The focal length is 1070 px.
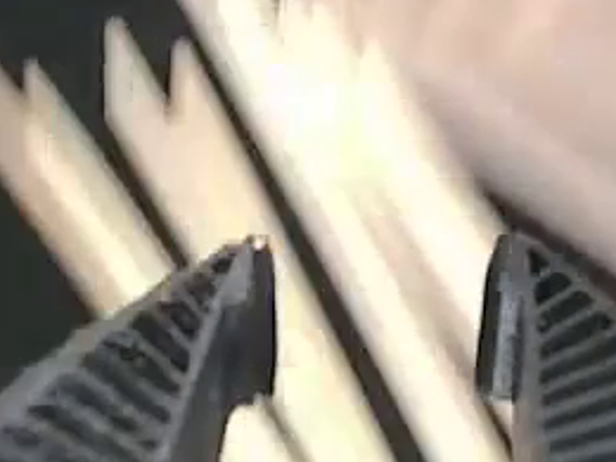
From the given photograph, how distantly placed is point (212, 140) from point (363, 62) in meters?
0.041

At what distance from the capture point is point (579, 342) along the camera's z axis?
0.351ft

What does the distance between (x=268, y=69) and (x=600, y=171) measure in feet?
0.274

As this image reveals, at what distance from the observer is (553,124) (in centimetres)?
25.6

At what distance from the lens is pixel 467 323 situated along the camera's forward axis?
25.6 cm

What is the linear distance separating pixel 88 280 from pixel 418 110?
0.087 metres

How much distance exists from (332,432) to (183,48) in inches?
3.78

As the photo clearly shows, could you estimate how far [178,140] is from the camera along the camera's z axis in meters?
0.255

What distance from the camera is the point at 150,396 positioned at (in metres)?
0.104

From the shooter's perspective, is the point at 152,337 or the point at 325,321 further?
the point at 325,321

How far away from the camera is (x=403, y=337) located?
0.255 meters

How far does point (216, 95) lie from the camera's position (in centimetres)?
25.6

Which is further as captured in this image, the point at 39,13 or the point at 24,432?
the point at 39,13

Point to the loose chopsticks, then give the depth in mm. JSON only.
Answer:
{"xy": [349, 233], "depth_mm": 256}

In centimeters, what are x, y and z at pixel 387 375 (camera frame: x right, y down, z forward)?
(1.8, 3.3, 25.5)

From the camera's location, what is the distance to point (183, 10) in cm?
25.6

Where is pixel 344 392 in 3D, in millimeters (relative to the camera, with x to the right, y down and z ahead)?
(9, 37, 254)
